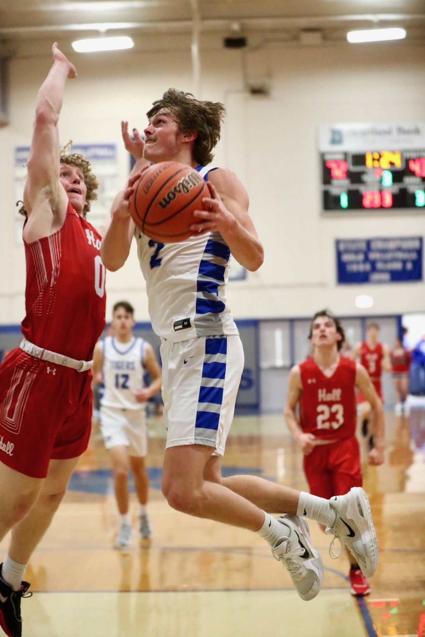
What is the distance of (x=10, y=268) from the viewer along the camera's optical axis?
15758 mm

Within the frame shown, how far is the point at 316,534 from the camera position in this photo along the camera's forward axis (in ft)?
17.2

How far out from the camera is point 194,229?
8.33ft

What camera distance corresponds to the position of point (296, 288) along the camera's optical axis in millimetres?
15773

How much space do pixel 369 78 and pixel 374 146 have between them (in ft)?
6.14

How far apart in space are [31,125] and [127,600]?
45.5ft

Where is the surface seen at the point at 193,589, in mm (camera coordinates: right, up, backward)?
(-112, -1611, -4008)

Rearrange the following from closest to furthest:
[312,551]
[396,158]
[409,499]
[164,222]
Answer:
[164,222]
[312,551]
[409,499]
[396,158]

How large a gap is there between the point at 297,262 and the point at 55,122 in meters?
13.2

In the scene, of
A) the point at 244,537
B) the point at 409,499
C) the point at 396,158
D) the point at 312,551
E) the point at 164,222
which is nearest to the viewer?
the point at 164,222

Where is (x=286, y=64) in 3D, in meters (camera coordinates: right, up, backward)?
(1.75, 6.01, -15.91)

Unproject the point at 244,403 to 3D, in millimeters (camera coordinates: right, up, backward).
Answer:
(763, -2009, -15875)

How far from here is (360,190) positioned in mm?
15086

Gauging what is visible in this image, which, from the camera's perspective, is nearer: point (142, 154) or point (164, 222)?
point (164, 222)

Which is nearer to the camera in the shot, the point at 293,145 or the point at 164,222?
the point at 164,222

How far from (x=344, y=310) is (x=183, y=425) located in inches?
530

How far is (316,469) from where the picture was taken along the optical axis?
4426 mm

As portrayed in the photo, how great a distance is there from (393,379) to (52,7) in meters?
11.3

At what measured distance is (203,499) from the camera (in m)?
2.68

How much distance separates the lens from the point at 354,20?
15227 millimetres

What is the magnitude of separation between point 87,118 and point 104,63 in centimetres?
137

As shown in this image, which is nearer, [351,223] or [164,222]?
[164,222]

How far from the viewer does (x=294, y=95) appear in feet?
52.1
